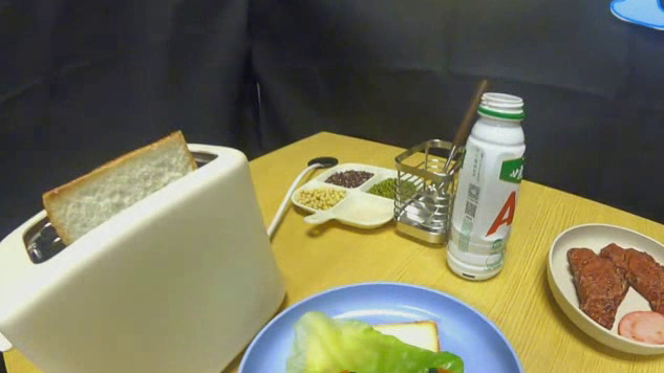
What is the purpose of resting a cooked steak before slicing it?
To help it retain its juices.
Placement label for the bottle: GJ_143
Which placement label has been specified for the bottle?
The label specified for the bottle is GJ_143.
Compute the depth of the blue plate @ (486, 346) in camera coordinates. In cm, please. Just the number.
22.0
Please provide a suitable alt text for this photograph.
A wooden table is set with a toaster holding bread, a plate with lettuce, a bottle, a divided dish and a bowl of meat.
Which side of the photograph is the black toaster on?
The left side, but the toaster is white.
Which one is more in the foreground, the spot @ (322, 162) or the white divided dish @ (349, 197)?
white divided dish
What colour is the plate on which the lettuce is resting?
Light blue.
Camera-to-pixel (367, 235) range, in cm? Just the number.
43.3
